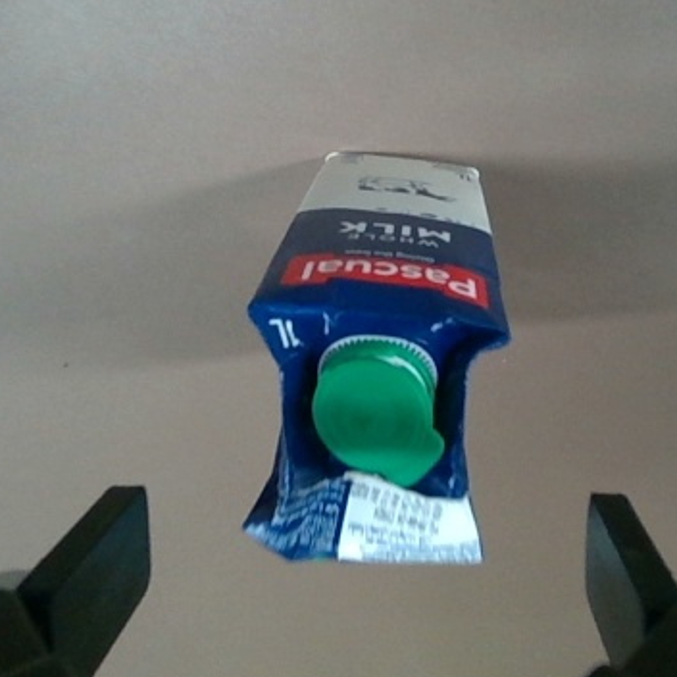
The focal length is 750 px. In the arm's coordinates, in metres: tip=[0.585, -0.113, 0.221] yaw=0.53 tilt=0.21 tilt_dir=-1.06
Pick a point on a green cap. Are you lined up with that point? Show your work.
Green cap: pixel (372, 406)
Where the gripper would land: (374, 479)
Gap right in the picture: about 0.000 m
Gap up in the picture: about 0.020 m
Picture right, in the arm's axes = (cos(yaw), sin(yaw)) = (cos(0.53), sin(0.53)) = (0.863, 0.506)
Picture up, in the arm's axes = (-sin(yaw), cos(yaw)) = (-0.506, 0.863)
Move = gap right * picture right + gap up * picture up = 0.000 * (0.863, 0.506) + 0.020 * (-0.506, 0.863) = (-0.010, 0.017) m
Target = tip + move = (0.585, -0.113) + (-0.010, 0.017) = (0.575, -0.096) m
Length of the move = sqrt((-0.010)^2 + 0.017^2) = 0.01972 m
Lined up (within 0.02 m)? 0.01972 < 0.02, so yes
